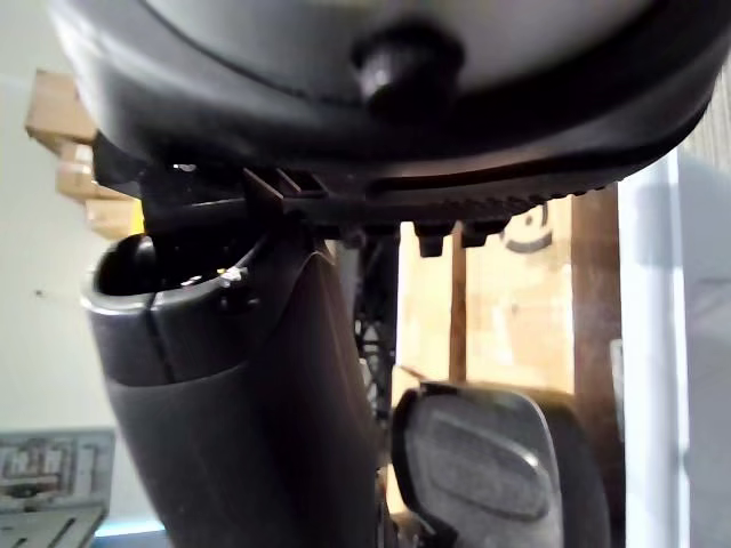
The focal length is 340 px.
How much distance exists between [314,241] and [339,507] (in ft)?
0.200

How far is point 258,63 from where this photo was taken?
45 millimetres

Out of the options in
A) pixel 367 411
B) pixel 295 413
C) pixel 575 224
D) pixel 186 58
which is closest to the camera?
pixel 186 58

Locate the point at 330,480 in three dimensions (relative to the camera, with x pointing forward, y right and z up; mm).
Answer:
(76, -9, -44)

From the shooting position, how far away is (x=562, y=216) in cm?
25.9

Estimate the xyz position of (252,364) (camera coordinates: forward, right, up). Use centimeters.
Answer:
(5.9, -2.0, -1.4)

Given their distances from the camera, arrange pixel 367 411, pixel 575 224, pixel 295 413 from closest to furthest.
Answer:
pixel 295 413 < pixel 367 411 < pixel 575 224

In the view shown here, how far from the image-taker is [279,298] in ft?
0.204

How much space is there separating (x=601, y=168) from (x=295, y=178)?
54 millimetres

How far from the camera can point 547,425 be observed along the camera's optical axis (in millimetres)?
208

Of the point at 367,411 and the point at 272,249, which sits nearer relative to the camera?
the point at 272,249

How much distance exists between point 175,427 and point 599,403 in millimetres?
255

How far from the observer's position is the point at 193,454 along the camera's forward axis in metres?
0.062

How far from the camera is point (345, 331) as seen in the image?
8.6 cm

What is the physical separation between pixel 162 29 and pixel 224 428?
0.197ft

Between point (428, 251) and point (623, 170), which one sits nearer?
point (623, 170)

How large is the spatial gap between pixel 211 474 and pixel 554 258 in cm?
26.6

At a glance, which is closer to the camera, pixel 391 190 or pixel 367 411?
pixel 391 190

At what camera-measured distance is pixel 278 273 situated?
0.205ft

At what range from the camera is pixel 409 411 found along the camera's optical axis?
36.5 centimetres

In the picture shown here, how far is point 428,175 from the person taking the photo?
0.060 metres

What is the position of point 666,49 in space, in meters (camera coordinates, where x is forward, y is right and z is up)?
(0.044, 0.038, 0.030)

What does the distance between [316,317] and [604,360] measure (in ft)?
0.774
